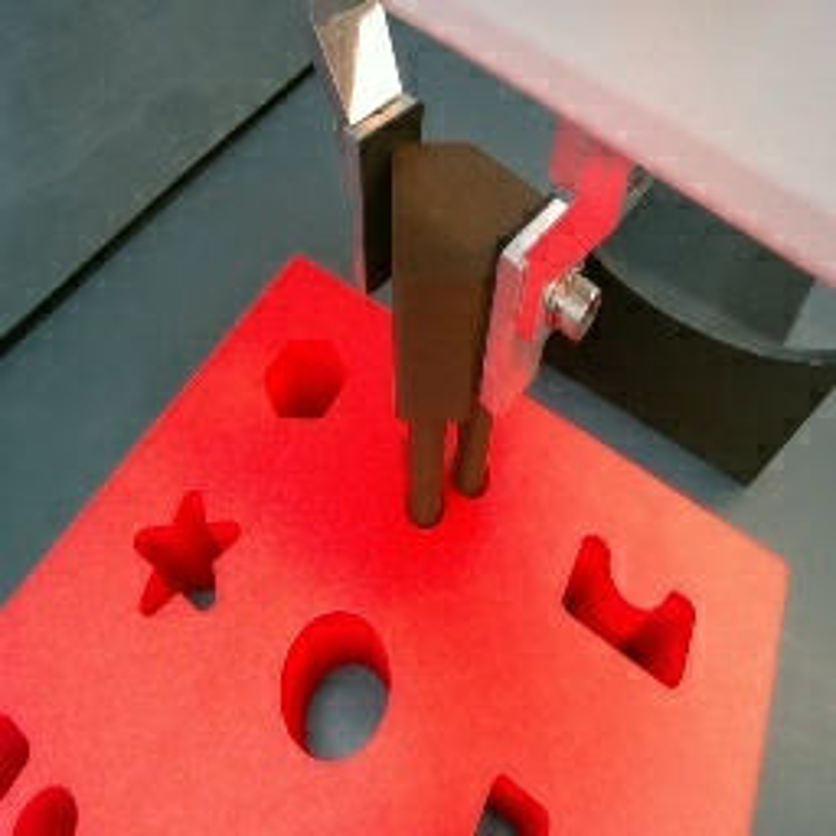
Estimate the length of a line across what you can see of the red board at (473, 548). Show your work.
Physical size ≈ 25.6 cm
Edge pixels: (53, 548), (762, 548)
Size in the image = 762 - 53 = 709 px
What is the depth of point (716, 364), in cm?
22.4
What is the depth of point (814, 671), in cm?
21.2
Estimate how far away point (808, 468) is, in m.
0.254
